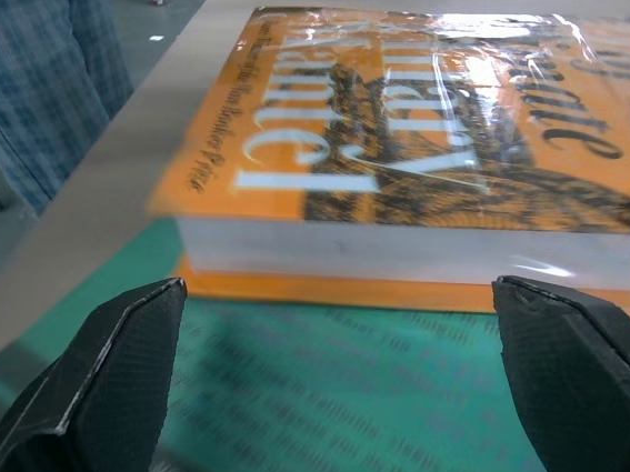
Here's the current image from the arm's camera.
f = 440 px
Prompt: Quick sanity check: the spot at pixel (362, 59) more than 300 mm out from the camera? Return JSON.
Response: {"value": false}

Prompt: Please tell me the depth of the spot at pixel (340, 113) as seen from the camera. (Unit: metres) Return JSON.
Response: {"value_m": 0.149}

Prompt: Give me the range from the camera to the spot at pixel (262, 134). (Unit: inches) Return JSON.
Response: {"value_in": 5.5}

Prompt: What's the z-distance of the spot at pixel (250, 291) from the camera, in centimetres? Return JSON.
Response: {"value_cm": 12.6}

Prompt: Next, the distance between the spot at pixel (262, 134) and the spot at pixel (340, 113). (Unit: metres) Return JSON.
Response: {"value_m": 0.028}

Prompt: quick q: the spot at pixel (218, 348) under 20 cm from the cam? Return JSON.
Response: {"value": true}

